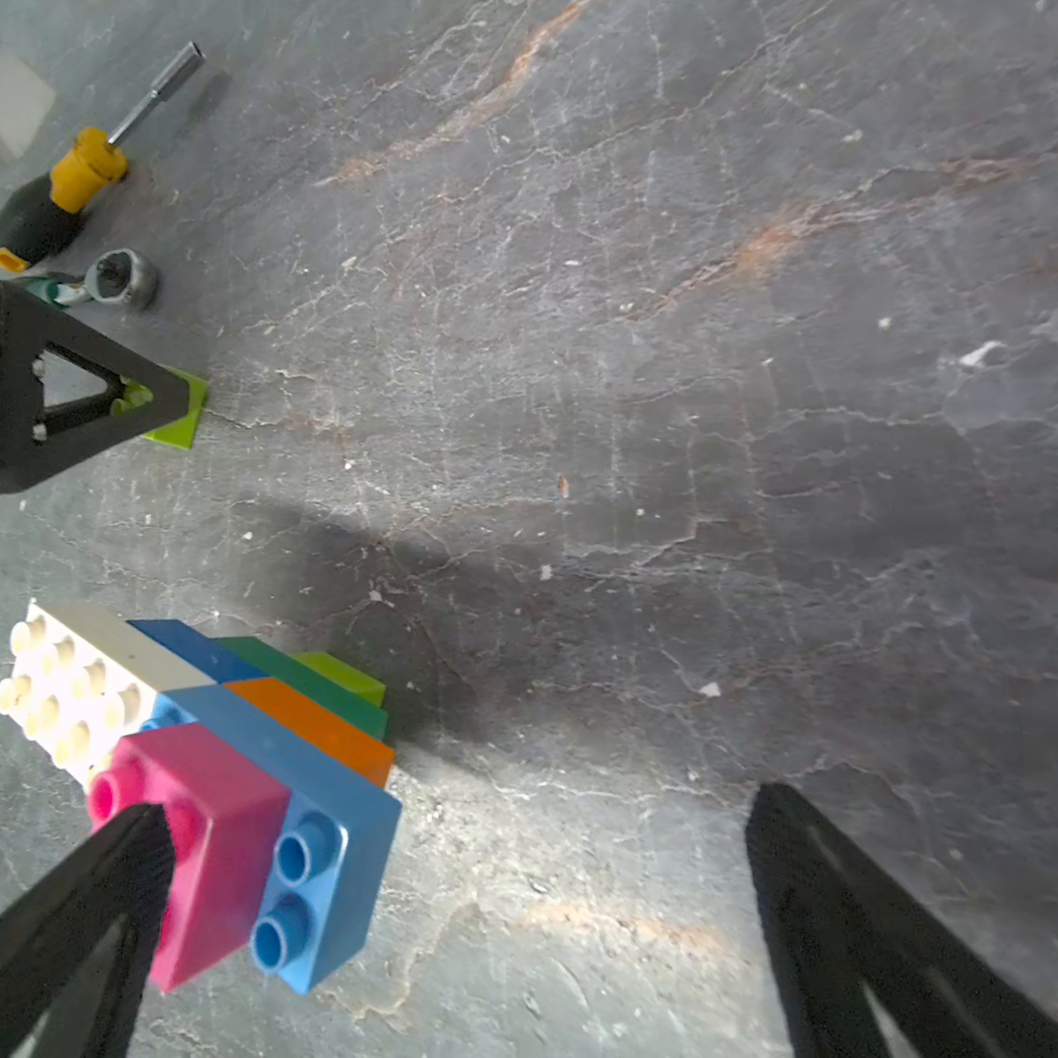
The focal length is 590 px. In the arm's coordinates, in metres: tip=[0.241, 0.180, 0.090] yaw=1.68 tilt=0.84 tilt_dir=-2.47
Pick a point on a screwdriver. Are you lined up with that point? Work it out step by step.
Screwdriver: pixel (53, 201)
Going straight down, the gripper lands at: (599, 768)
Gap right in the picture: about -0.302 m
Gap up in the picture: about 0.265 m
Picture right, in the arm's axes = (cos(yaw), sin(yaw)) = (cos(1.68), sin(1.68)) = (-0.109, 0.994)
Picture up, in the arm's axes = (-sin(yaw), cos(yaw)) = (-0.994, -0.109)
Move = gap right * picture right + gap up * picture up = -0.302 * (-0.109, 0.994) + 0.265 * (-0.994, -0.109) = (-0.230, -0.329) m
New position = tip + move = (0.241, 0.180) + (-0.230, -0.329) = (0.011, -0.149) m
Distance to move = sqrt((-0.230)^2 + (-0.329)^2) = 0.401 m
Lined up (within 0.02 m)? 0.401 >= 0.02, so no
